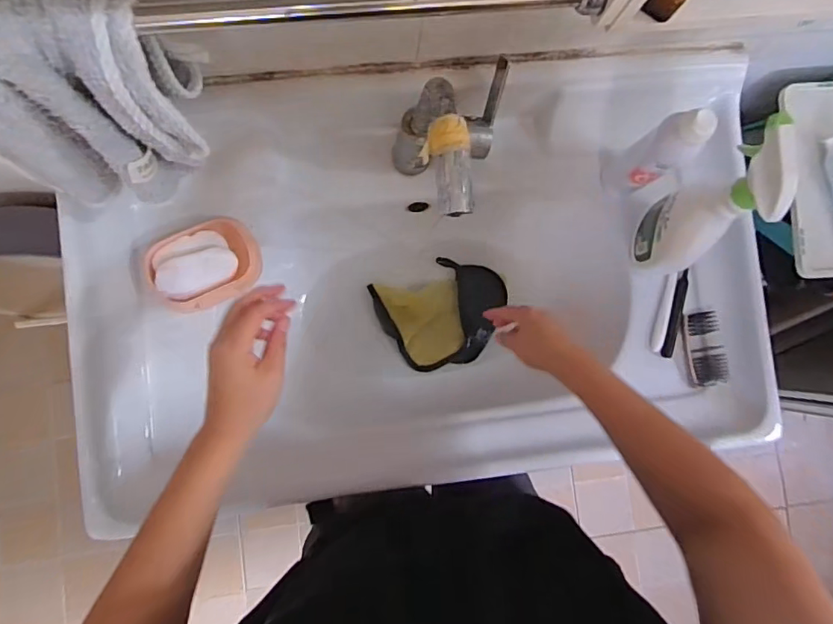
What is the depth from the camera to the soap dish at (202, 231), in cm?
61.1
